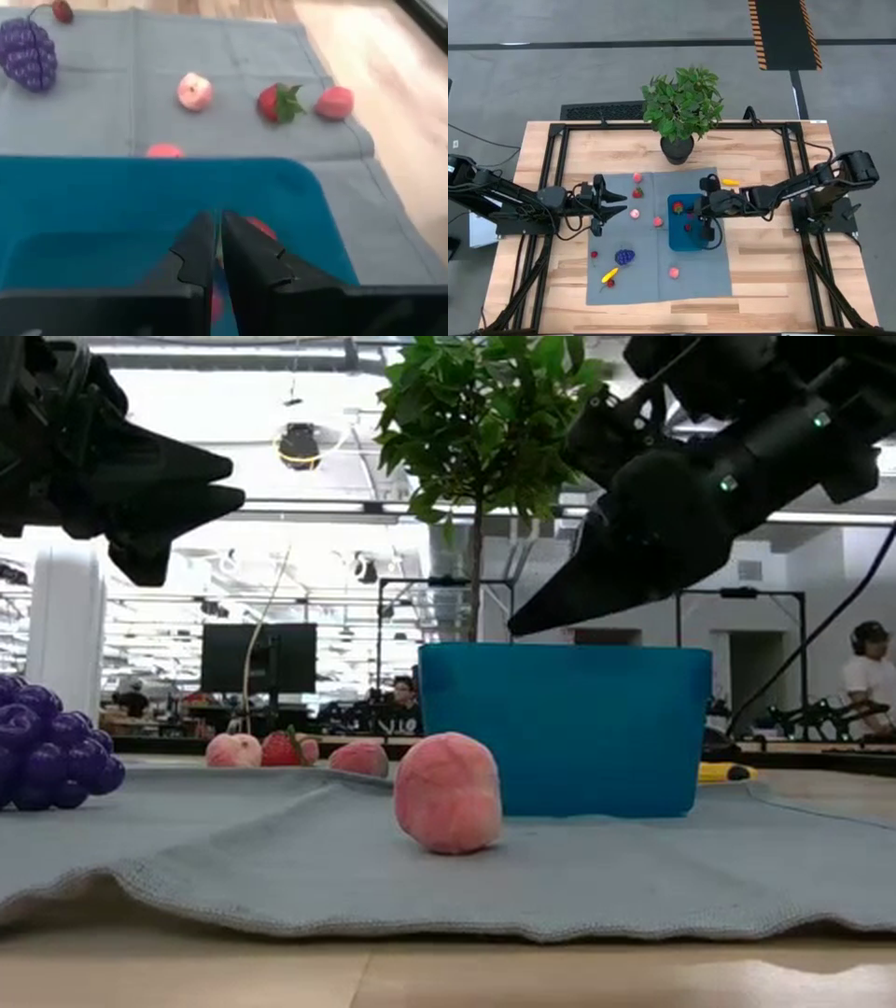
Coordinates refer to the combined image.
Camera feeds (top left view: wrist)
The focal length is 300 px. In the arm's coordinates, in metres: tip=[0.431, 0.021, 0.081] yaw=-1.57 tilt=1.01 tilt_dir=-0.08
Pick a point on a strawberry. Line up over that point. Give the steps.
Strawberry: at (278, 103)
Going straight down, the gripper lands at: (183, 292)
Gap right in the image ≈ 0.080 m
Gap up in the image ≈ 0.159 m
Image right, in the arm's axes = (cos(yaw), sin(yaw)) = (cos(-1.57), sin(-1.57)) = (0.001, -1.000)
Image up, in the arm's axes = (-sin(yaw), cos(yaw)) = (1.000, 0.001)
Move = gap right * image right + gap up * image up = 0.080 * (0.001, -1.000) + 0.159 * (1.000, 0.001) = (0.159, -0.080) m
Goal = tip + move = (0.431, 0.021) + (0.159, -0.080) = (0.590, -0.059) m
Distance to move = sqrt(0.159^2 + (-0.080)^2) = 0.178 m
Lined up before the move (within 0.02 m)? 0.178 >= 0.02, so no
